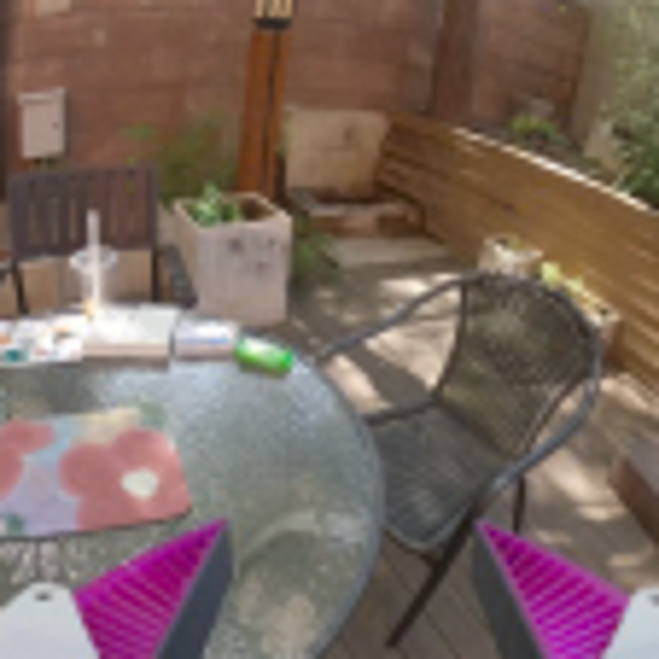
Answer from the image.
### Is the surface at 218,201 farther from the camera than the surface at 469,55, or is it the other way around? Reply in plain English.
From the camera's viewpoint, the farther of the surface at 218,201 and the surface at 469,55 is the surface at 469,55.

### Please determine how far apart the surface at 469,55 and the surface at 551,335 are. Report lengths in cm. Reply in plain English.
As the crow flies, the surface at 469,55 to the surface at 551,335 is 299.7 cm.

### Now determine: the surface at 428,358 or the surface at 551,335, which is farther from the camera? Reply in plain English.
Ranking the surface at 428,358 and the surface at 551,335 by depth, the farther comes out as the surface at 428,358.

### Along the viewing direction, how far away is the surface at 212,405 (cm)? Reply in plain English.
The estimated depth of the surface at 212,405 from the camera is 71.8 cm.

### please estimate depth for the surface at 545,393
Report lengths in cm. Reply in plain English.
The picture puts the surface at 545,393 at a depth of 110.4 cm.

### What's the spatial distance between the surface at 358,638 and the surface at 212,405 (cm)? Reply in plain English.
The surface at 358,638 and the surface at 212,405 are 81.7 cm apart.

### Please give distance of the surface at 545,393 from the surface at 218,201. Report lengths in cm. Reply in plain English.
distance from the surface at 545,393 to the surface at 218,201 is roughly 163.5 cm

